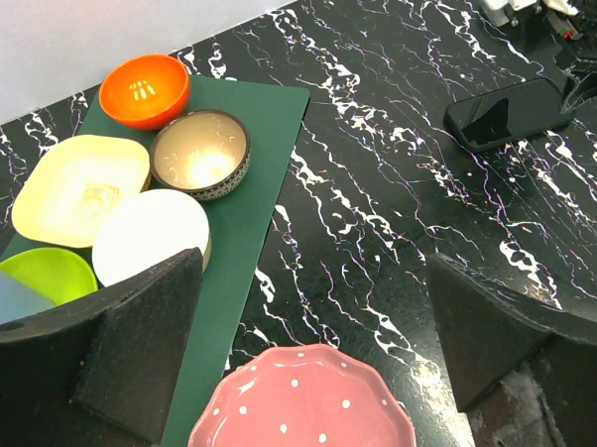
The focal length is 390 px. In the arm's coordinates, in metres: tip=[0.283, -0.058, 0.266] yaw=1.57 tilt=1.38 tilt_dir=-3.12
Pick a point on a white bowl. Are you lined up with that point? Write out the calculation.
White bowl: pixel (157, 223)
Spot straight below the gripper: (335, 359)
Offset right in the image: about -0.186 m
Offset up in the image: about 0.131 m
Image right, in the arm's axes = (cos(yaw), sin(yaw)) = (cos(1.57), sin(1.57)) = (0.001, 1.000)
Image up, in the arm's axes = (-sin(yaw), cos(yaw)) = (-1.000, 0.001)
Move = offset right * image right + offset up * image up = -0.186 * (0.001, 1.000) + 0.131 * (-1.000, 0.001) = (-0.131, -0.186) m
New position = tip + move = (0.283, -0.058) + (-0.131, -0.186) = (0.152, -0.244) m
Distance to move = sqrt((-0.131)^2 + (-0.186)^2) = 0.228 m
Lined up (within 0.02 m)? 0.228 >= 0.02, so no
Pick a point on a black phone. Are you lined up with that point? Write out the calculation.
Black phone: pixel (499, 117)
Spot straight below the gripper: (335, 359)
Offset right in the image: about 0.210 m
Offset up in the image: about 0.288 m
Image right, in the arm's axes = (cos(yaw), sin(yaw)) = (cos(1.57), sin(1.57)) = (0.001, 1.000)
Image up, in the arm's axes = (-sin(yaw), cos(yaw)) = (-1.000, 0.001)
Move = offset right * image right + offset up * image up = 0.210 * (0.001, 1.000) + 0.288 * (-1.000, 0.001) = (-0.288, 0.210) m
New position = tip + move = (0.283, -0.058) + (-0.288, 0.210) = (-0.005, 0.152) m
Distance to move = sqrt((-0.288)^2 + 0.210^2) = 0.356 m
Lined up (within 0.02 m)? 0.356 >= 0.02, so no
